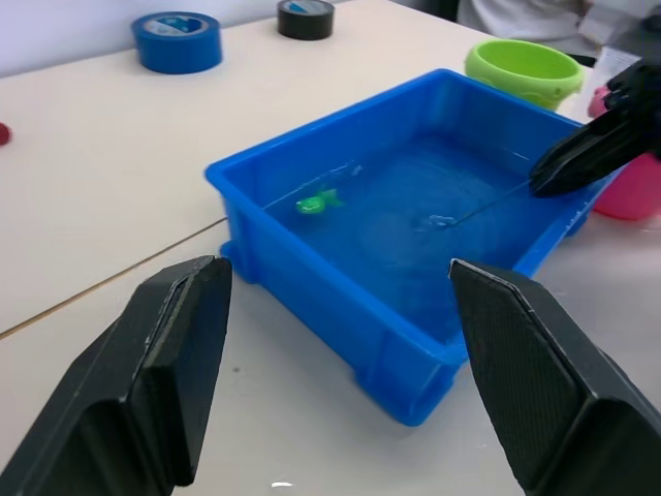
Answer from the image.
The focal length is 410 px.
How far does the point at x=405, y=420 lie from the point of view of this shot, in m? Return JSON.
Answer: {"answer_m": 0.200}
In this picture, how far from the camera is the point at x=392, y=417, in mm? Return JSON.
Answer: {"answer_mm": 209}
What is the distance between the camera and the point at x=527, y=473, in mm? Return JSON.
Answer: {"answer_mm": 66}
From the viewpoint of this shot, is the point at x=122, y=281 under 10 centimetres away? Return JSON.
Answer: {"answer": false}
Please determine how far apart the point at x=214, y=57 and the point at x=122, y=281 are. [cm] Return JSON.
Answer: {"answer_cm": 36.7}
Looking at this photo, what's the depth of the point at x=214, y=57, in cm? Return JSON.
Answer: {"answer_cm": 51.1}
